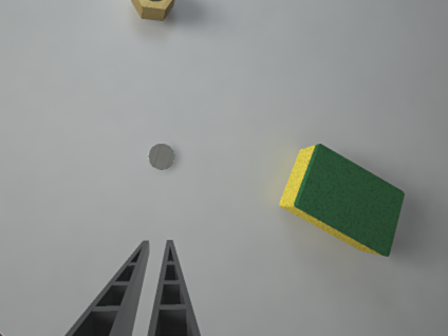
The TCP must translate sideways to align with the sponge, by 156 millimeters right.
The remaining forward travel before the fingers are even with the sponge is 113 millimeters.
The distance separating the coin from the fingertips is 126 millimeters.
